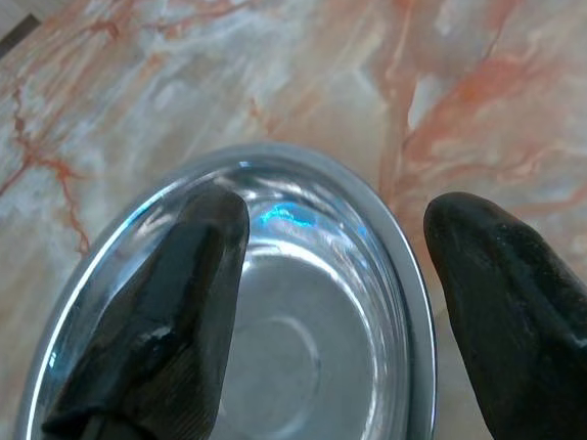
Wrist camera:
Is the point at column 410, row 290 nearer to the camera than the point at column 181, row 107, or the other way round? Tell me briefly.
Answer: That would be the point at column 410, row 290.
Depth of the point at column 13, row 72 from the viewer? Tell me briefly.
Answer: Somewhere near 585 mm.
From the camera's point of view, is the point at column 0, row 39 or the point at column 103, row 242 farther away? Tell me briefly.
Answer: the point at column 0, row 39
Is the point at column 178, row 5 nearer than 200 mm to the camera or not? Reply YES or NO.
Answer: NO.
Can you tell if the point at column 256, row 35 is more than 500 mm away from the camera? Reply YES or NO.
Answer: NO.
